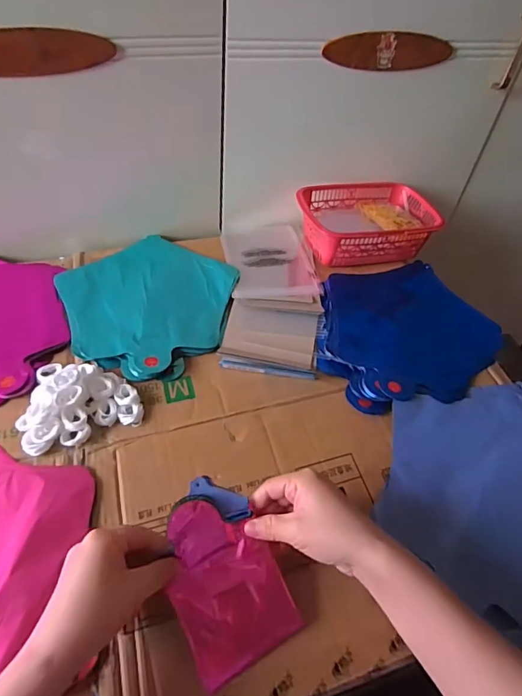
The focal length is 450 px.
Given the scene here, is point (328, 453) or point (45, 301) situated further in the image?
point (45, 301)

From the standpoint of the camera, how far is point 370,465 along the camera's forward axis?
1.642 ft

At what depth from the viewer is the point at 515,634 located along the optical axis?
0.419m

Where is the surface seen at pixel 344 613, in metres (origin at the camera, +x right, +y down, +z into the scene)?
(0.072, 0.227, 0.427)

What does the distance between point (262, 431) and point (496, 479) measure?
10.12 inches

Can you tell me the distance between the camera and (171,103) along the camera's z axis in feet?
2.072

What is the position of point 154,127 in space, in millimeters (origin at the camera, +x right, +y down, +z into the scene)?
(-162, -337, 646)

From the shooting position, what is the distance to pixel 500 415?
555 millimetres

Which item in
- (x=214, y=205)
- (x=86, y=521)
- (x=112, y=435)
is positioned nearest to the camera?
(x=86, y=521)

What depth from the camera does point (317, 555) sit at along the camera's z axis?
1.262 feet

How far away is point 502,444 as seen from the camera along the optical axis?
0.530 meters

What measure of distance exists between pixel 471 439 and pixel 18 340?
544mm

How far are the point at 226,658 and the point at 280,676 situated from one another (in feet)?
0.147

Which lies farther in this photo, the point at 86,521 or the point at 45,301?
the point at 45,301

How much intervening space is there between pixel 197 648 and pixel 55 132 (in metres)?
0.623

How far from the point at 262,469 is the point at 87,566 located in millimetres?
191

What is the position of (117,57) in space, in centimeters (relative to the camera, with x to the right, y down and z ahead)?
(-17.4, -35.5, 50.8)

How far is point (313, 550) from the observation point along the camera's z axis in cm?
38.5

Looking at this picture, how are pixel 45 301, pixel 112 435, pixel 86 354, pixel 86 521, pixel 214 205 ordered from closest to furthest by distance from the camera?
pixel 86 521 → pixel 112 435 → pixel 86 354 → pixel 45 301 → pixel 214 205

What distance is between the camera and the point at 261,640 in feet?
1.314

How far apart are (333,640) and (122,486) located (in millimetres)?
231

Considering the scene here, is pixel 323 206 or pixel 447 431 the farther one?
pixel 323 206

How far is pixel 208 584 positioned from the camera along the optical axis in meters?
0.407
